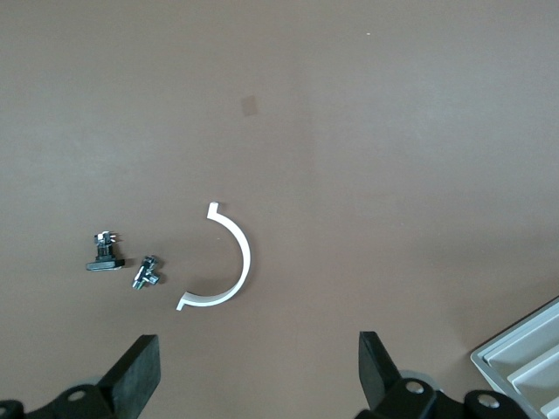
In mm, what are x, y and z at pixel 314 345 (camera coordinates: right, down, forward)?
(57, 231, 592)

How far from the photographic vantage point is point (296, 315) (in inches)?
23.07

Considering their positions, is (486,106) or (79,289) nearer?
(486,106)

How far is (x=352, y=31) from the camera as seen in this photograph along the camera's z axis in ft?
1.706

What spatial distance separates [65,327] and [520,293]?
798 mm

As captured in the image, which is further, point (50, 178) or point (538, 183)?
point (50, 178)

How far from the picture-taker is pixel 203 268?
583 mm

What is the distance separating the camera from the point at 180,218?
0.573 metres

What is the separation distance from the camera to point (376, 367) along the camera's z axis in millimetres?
118

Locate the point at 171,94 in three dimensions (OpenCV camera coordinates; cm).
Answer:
(-17.9, -19.2, 54.6)

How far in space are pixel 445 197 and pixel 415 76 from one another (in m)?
0.198

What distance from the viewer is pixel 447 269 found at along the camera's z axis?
56.2cm

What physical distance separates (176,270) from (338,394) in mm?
362

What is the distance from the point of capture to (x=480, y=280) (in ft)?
1.843

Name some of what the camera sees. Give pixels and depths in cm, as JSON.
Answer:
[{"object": "cabinet", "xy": [525, 348], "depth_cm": 54.5}]

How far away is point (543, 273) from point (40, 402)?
3.040 ft

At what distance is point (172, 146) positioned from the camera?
1.829ft

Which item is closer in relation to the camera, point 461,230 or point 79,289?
point 461,230
